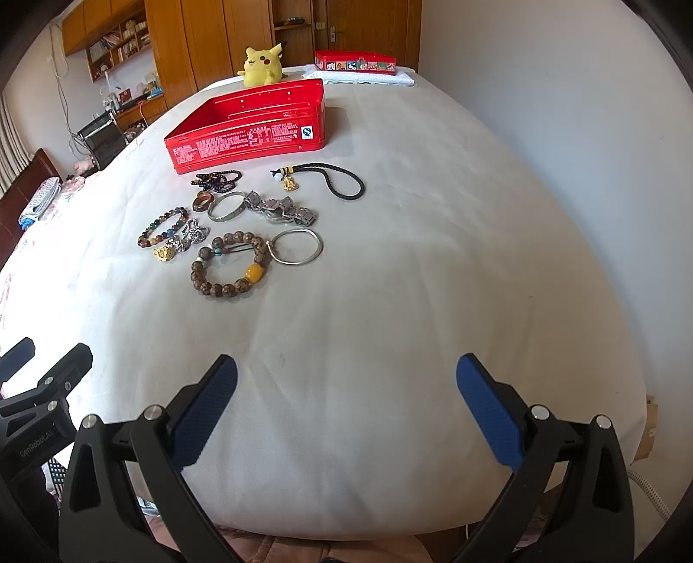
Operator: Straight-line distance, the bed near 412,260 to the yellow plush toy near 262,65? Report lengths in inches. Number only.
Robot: 31.1
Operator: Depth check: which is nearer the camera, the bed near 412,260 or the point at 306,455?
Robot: point at 306,455
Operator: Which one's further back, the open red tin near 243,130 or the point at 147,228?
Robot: open red tin near 243,130
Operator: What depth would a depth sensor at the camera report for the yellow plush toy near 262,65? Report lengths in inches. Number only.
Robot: 22.4
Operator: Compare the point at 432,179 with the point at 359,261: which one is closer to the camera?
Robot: point at 359,261
